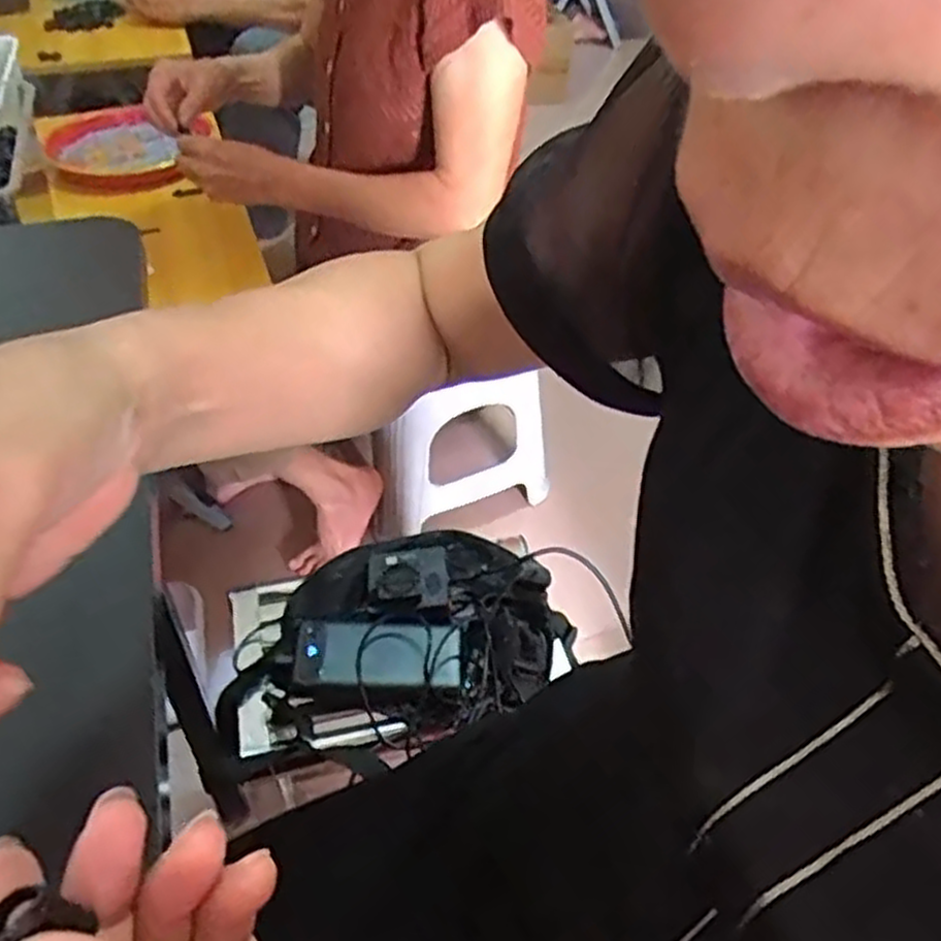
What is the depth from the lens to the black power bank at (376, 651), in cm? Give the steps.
Edge pixels: (294, 654), (460, 656)
True size across the line of sight ≈ 15.4 cm
Size in pixels = √((460 − 294)² + (656 − 654)²) = 166 px
Focal length ≈ 820 px
Depth = focal length × true size / size in pixels = 820 × 15.4 / 166 = 76.1 cm
